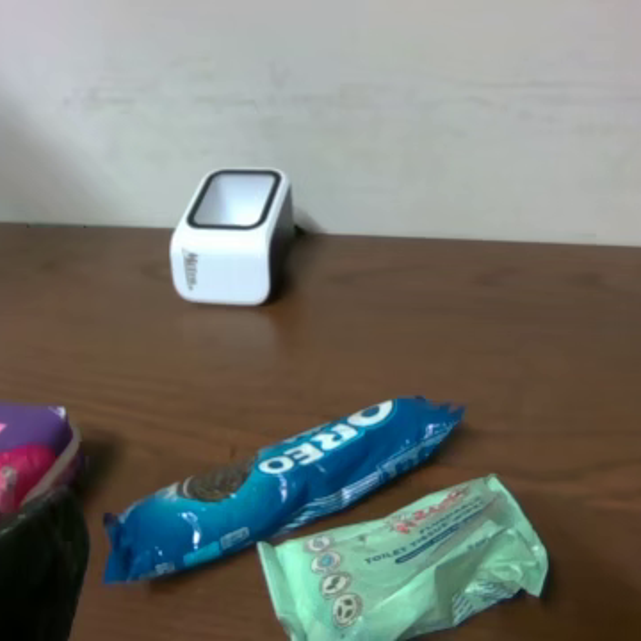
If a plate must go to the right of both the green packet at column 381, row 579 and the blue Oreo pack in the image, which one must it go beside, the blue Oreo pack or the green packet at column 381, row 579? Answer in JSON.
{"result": "the green packet"}

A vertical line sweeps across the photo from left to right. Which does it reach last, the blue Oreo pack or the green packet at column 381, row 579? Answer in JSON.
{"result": "the green packet"}

